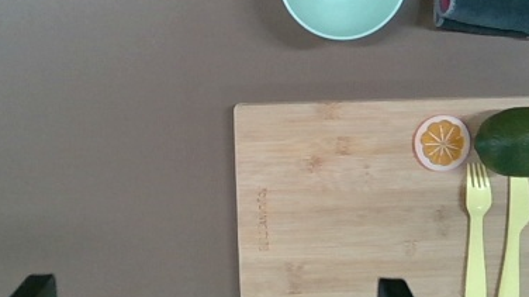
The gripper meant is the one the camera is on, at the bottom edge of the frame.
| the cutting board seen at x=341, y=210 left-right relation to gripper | Right. |
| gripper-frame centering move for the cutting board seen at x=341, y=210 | 10.1 centimetres to the right, 10.8 centimetres down. |
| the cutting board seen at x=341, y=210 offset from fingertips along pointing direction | 39.2 centimetres. |
